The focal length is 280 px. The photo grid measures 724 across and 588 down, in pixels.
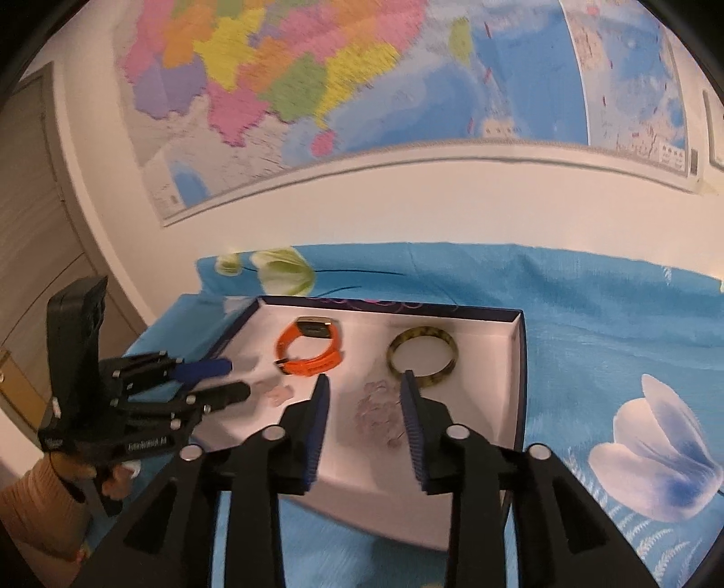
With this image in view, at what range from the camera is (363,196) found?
298 mm

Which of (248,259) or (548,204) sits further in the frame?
(248,259)

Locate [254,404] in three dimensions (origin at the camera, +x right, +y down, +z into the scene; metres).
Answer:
(-0.103, 0.086, 0.239)

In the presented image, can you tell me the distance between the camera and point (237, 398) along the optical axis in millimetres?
185

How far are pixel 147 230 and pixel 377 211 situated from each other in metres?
0.70

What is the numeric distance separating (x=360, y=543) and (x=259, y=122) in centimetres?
43.1

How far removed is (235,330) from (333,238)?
6.73 inches

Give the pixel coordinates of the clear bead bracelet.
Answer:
[378,409]

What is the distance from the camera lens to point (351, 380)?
0.24 meters

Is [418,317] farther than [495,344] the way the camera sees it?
Yes

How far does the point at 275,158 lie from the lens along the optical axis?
0.30 m

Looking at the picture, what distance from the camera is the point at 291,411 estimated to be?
93 millimetres

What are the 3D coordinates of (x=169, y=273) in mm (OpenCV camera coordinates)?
(-576, -118, 671)

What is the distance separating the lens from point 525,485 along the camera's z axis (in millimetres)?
57

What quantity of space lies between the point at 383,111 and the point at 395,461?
0.30m

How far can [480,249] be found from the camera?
0.27m

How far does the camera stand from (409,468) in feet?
0.54

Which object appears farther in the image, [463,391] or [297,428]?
[463,391]
